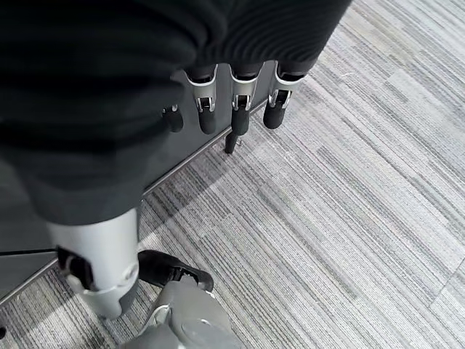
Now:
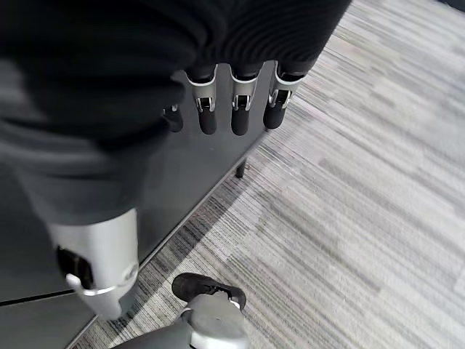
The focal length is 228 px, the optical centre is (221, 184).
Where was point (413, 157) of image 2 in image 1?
[416, 161]
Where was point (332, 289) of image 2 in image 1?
[306, 288]
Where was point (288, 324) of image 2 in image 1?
[253, 319]
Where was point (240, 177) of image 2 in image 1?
[229, 153]
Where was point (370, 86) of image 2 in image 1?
[385, 76]
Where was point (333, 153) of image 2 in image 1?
[334, 142]
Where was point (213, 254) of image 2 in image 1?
[185, 232]
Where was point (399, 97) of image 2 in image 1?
[414, 94]
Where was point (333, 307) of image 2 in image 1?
[305, 308]
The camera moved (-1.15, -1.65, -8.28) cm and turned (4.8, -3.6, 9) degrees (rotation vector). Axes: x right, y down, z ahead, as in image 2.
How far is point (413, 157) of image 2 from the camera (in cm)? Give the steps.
Same point in image 1: (416, 161)
Lens distortion: small
Without the rotation = (416, 161) rotated by (-4.8, 3.6, -9) degrees = (435, 147)
Disparity in x = 435 - 413 = 22 px
Pixels from centre = 435 - 221 = 214 px
Depth = (focal length * move right - pixels from centre * move ahead) / disparity = (228 * (-1.15) - 214 * (-8.28)) / 22 = (-262.2 - (-1771.92)) / 22 = 1509.72 / 22 = 68.6 cm
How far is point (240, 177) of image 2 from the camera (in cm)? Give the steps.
Same point in image 1: (229, 153)
Lens distortion: small
Without the rotation = (229, 153) rotated by (-4.8, 3.6, -9) degrees = (240, 170)
Disparity in y = 170 - 177 = -7 px, too small to triangulate
Depth ≈ 69.5 cm
